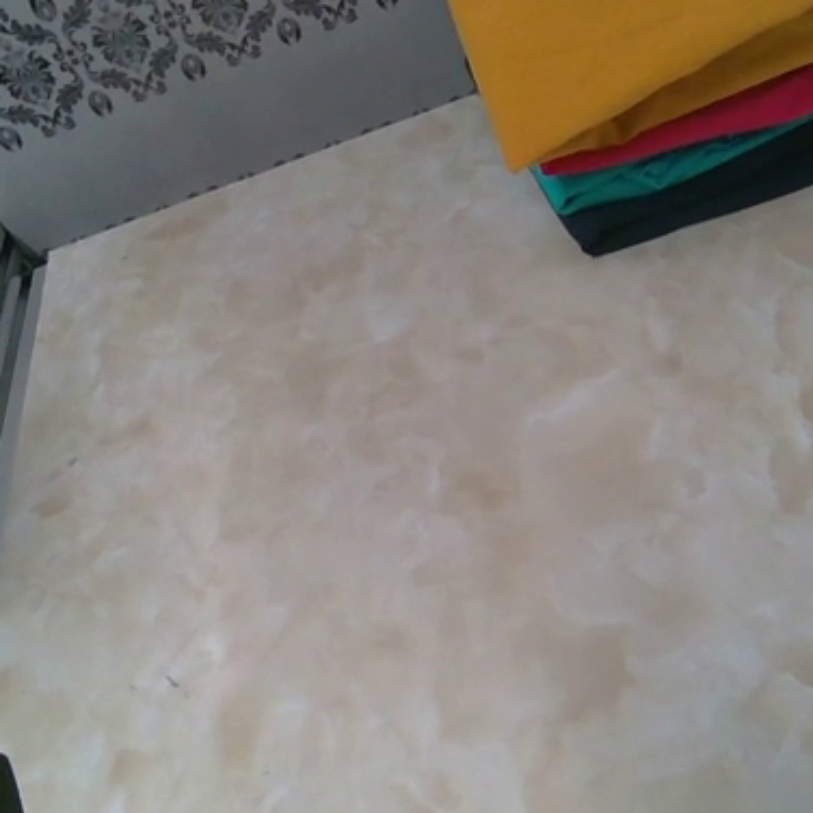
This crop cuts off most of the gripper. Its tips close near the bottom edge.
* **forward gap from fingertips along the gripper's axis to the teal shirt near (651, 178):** 29.1 cm
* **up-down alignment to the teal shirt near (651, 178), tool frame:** 3.3 cm up
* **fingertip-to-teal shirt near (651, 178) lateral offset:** 8.8 cm to the right
